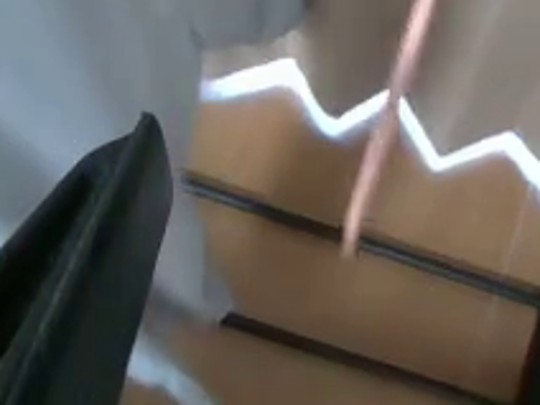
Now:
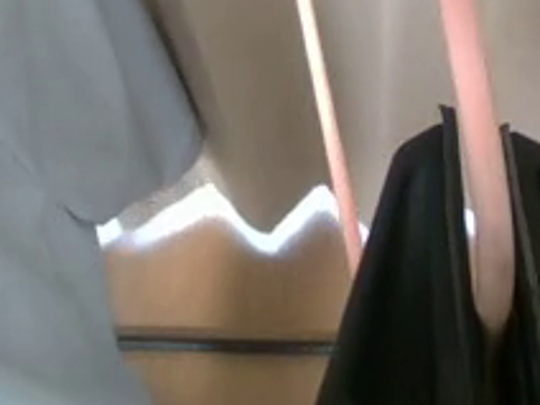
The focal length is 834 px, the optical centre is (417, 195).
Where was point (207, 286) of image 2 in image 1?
[265, 152]
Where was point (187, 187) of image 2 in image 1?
[271, 54]
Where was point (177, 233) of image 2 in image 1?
[250, 94]
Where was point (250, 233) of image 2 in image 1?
[318, 113]
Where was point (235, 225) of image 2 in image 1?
[306, 102]
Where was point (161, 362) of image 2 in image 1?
[204, 210]
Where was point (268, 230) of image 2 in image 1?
[335, 115]
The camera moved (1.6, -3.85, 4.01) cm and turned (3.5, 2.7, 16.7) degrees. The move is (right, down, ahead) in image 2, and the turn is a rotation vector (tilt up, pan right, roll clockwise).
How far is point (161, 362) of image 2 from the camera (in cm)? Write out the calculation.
In image 1: (204, 210)
Lens distortion: small
Without the rotation = (204, 210) rotated by (-3.5, -2.7, -16.7) degrees = (182, 328)
Disparity in y = 328 - 362 = -34 px
Pixels from centre = 328 - 195 = 133 px
Depth = (focal length * move down - pixels from centre * move ahead) / disparity = (834 * (-3.85) - 133 * 4.01) / (-34) = (-3210.9 - 533.33) / (-34) = -3744.23 / (-34) = 110.1 cm
